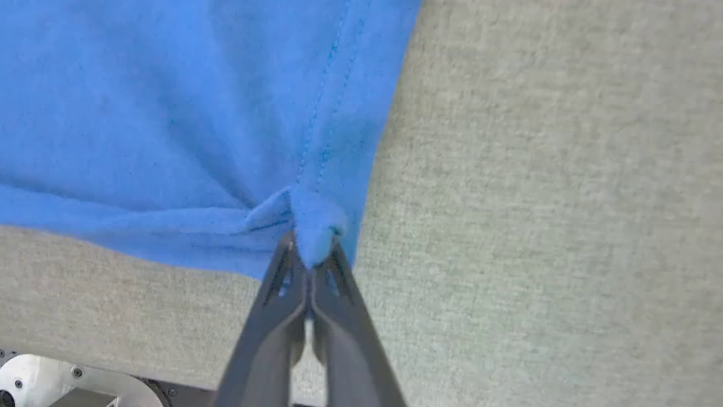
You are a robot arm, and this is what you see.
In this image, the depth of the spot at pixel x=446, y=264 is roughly 4.8 inches.
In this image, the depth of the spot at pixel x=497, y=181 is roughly 4.5 inches.
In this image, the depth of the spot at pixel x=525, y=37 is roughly 4.2 inches.
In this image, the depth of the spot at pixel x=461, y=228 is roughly 4.6 inches.
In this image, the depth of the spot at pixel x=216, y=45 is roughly 3.8 inches.
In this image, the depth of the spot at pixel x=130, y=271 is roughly 4.7 inches.
